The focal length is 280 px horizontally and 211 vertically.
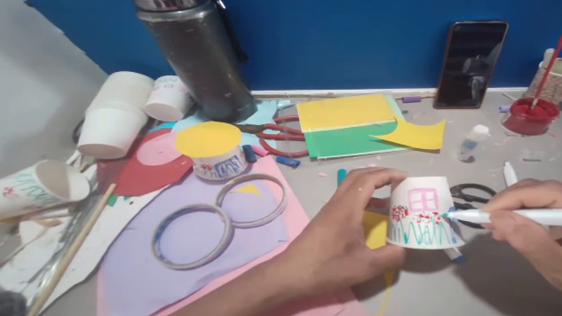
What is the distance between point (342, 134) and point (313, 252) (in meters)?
0.237

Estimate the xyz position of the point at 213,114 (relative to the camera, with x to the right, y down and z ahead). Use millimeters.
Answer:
(-98, -89, 463)

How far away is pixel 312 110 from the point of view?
0.439 m

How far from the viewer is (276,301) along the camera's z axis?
219 mm

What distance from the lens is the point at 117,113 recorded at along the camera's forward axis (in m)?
0.439

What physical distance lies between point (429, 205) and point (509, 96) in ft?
1.250

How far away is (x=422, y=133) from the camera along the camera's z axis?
14.66 inches

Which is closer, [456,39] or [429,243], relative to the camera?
[429,243]

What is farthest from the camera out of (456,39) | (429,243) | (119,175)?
(119,175)

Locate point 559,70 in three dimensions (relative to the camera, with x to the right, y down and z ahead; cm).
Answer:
(42.1, -17.8, 33.6)

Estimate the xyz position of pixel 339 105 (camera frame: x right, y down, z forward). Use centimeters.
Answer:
(9.4, -11.4, 43.8)

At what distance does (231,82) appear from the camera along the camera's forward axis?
0.402 m

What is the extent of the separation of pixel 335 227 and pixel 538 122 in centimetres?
38.1

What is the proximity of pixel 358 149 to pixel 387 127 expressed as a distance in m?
0.070

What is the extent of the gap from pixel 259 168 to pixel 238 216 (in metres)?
0.085

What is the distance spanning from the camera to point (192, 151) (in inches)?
13.05

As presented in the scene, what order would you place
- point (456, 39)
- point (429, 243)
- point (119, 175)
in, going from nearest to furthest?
point (429, 243) < point (456, 39) < point (119, 175)

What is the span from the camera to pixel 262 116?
46.1 cm

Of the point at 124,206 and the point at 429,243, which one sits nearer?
the point at 429,243

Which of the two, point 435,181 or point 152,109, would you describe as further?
point 152,109

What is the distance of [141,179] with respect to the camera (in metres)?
0.413

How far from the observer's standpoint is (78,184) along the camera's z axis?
1.385 feet

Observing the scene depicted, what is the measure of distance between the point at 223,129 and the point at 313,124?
136 millimetres
